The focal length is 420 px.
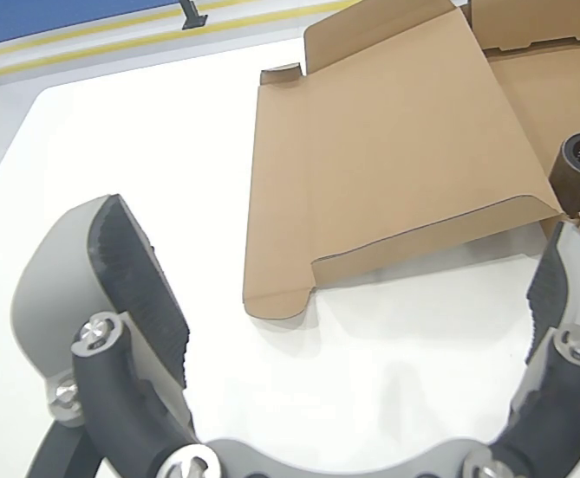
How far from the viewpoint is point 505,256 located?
1.122 ft

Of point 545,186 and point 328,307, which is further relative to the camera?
point 328,307

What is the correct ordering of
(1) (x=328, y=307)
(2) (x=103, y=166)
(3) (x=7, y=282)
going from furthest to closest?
1. (2) (x=103, y=166)
2. (3) (x=7, y=282)
3. (1) (x=328, y=307)

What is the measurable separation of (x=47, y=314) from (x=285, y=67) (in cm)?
48.7

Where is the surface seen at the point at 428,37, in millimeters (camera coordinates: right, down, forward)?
(158, -231, 442)

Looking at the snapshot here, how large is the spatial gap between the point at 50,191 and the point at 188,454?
0.547 m

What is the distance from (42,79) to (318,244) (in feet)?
8.745

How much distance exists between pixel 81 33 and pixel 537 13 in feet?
9.486

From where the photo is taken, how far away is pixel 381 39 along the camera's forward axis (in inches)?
19.00

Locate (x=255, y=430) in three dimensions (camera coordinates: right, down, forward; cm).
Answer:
(-2.5, 14.1, 32.2)

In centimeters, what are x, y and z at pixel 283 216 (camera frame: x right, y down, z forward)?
(-0.6, -2.3, 41.2)

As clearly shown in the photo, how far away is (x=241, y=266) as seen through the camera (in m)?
0.402

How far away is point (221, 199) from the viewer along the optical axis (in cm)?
45.5

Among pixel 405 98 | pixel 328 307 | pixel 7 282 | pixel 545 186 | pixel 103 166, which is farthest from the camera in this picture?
pixel 103 166

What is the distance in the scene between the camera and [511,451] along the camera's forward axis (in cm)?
6.2

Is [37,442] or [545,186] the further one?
[37,442]

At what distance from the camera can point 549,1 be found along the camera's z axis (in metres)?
0.428

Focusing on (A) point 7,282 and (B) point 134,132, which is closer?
(A) point 7,282

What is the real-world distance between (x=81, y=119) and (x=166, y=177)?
210 mm

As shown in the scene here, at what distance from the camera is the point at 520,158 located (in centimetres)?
31.4

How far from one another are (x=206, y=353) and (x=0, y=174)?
16.46 inches

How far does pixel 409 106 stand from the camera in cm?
40.5

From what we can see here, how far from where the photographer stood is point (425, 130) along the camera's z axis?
379 millimetres
